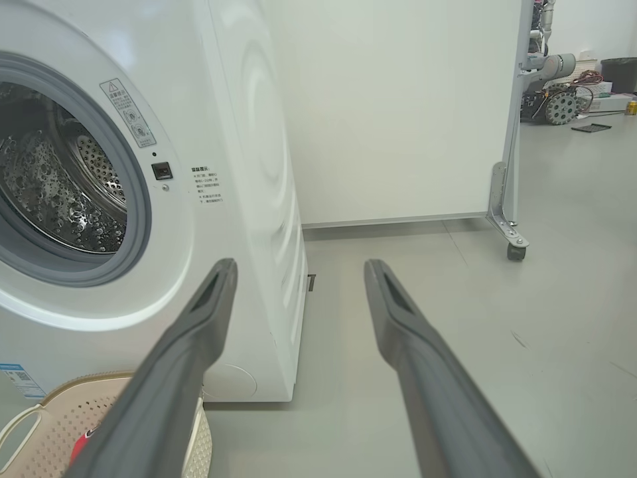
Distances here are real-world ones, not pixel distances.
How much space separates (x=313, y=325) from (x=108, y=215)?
1.789ft

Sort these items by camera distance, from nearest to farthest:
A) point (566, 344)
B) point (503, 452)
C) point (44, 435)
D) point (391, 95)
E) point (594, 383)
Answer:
point (503, 452), point (44, 435), point (594, 383), point (566, 344), point (391, 95)

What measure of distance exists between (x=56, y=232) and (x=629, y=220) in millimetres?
1486

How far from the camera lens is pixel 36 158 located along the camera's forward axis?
2.076 feet

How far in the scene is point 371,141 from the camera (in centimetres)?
91.9

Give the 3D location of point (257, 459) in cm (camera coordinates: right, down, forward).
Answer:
(-9.7, 35.2, 50.9)

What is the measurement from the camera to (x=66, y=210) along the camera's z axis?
2.181ft

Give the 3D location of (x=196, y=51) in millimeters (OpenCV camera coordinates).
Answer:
(-117, -181, 300)

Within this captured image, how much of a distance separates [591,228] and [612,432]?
2.272 feet

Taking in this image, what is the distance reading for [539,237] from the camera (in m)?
1.001

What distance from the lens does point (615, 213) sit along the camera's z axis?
3.511 feet

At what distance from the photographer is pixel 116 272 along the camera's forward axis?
0.450 metres

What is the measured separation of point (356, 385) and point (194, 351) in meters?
0.610

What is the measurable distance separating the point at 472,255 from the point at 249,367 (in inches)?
28.13

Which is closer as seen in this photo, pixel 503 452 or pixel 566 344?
pixel 503 452

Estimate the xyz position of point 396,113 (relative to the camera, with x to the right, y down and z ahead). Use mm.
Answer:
(204, -332, 877)

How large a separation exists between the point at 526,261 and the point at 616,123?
1613 mm

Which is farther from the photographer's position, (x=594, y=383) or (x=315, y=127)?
(x=315, y=127)

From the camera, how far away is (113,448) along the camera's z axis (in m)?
0.049

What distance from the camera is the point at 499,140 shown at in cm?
90.3

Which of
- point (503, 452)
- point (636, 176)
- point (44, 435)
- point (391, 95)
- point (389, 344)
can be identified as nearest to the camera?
point (503, 452)

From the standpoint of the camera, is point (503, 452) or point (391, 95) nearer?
point (503, 452)

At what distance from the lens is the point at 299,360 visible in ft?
2.229
